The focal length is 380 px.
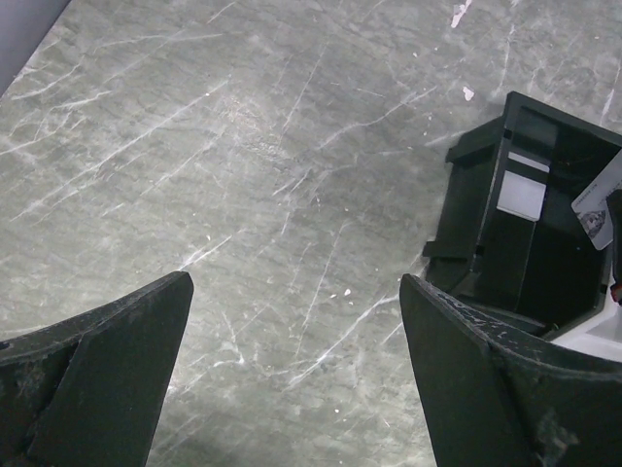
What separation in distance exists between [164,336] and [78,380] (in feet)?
0.15

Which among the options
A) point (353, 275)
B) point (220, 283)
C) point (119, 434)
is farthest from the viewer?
point (353, 275)

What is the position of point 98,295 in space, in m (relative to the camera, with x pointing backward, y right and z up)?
(-0.295, -0.165, -0.046)

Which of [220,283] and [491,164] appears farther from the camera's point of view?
[220,283]

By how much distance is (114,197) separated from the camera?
29.9cm

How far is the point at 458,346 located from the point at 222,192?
25.2 cm

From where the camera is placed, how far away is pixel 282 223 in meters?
0.32

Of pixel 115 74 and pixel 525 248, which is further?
pixel 525 248

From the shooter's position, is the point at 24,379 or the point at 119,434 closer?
the point at 24,379

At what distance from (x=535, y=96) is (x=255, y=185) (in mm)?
294

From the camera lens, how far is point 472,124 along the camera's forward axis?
363 mm

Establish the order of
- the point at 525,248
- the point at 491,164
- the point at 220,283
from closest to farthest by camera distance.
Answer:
the point at 491,164 → the point at 220,283 → the point at 525,248

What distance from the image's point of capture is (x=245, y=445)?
312 millimetres

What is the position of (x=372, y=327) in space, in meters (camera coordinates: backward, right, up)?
(-0.336, 0.055, -0.081)

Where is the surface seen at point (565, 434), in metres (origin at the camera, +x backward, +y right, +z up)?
(-0.060, 0.041, -0.031)

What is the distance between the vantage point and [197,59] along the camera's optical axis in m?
0.32

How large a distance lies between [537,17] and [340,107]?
0.23m

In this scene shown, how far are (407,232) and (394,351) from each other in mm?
108

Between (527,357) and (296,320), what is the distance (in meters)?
0.26

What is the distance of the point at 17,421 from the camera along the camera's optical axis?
64 millimetres

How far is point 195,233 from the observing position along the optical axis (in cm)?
31.0

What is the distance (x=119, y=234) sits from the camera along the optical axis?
11.77 inches

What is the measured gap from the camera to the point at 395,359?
339mm
